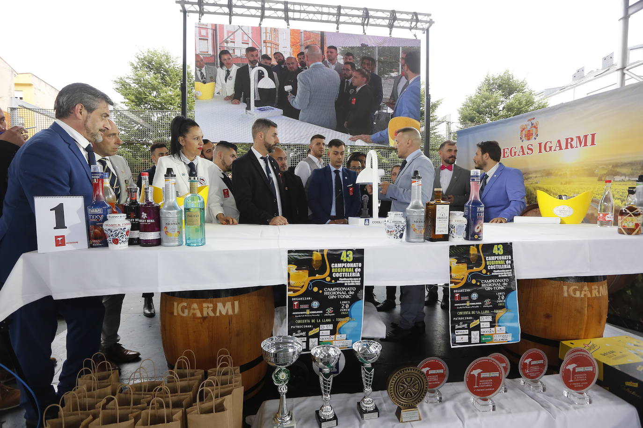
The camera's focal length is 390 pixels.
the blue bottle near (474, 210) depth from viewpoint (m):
1.74
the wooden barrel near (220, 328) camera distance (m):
1.76
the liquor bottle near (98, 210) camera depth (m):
1.57
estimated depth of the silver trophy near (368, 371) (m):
1.66
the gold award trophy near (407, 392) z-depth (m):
1.63
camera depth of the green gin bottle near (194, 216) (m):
1.61
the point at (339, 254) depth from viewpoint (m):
1.63
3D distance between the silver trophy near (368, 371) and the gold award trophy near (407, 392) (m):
0.18
